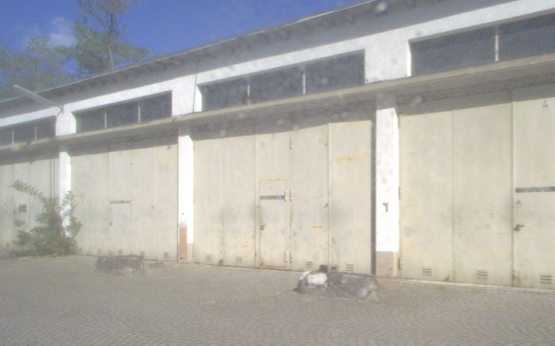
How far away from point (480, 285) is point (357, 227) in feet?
9.21

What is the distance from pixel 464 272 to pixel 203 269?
6.53 meters

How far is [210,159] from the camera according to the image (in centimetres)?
1273

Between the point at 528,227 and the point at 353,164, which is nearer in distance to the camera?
the point at 528,227

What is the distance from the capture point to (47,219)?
15477mm

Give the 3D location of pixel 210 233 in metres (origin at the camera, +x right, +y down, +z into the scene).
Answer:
(-1.83, 1.60, 12.55)

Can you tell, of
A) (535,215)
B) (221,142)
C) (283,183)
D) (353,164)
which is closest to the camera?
(535,215)

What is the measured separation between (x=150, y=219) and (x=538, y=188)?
10458 mm

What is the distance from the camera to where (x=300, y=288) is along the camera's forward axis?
793 centimetres

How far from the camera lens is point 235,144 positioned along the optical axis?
12245mm

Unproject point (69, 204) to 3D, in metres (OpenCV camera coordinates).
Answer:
(-7.25, 1.07, 16.38)

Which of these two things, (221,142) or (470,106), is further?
(221,142)

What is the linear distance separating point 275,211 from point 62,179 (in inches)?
365

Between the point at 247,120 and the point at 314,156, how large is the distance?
2318mm

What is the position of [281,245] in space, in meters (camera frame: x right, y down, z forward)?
(0.10, 1.71, 11.17)

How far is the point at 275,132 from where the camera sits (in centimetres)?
1154

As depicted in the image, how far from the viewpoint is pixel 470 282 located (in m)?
8.52

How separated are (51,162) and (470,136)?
14.7m

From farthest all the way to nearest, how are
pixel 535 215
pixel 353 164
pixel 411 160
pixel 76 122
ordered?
1. pixel 76 122
2. pixel 353 164
3. pixel 411 160
4. pixel 535 215

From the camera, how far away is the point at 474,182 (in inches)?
341

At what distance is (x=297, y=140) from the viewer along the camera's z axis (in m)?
11.1

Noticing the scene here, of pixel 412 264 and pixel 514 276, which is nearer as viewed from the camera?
pixel 514 276

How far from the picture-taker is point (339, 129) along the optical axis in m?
10.4
